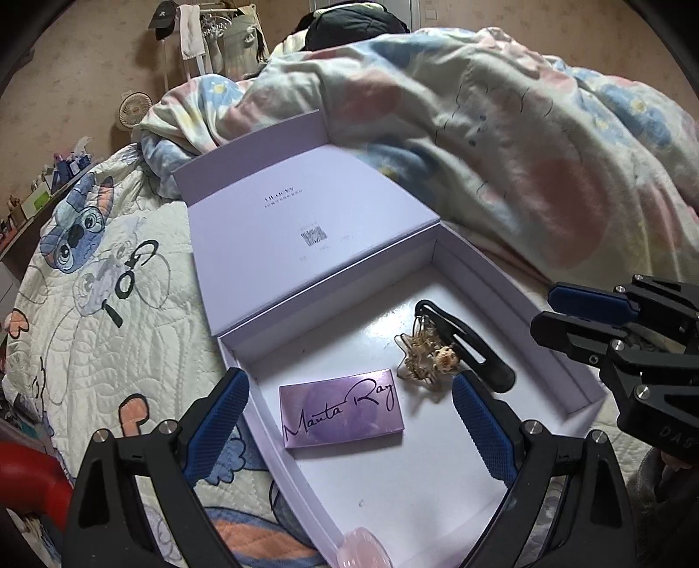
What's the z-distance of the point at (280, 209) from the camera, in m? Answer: 0.260 m or so.
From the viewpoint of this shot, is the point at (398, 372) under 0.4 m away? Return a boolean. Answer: True
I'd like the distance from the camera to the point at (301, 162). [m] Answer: Around 0.322 m.
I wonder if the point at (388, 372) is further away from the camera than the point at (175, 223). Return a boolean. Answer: False
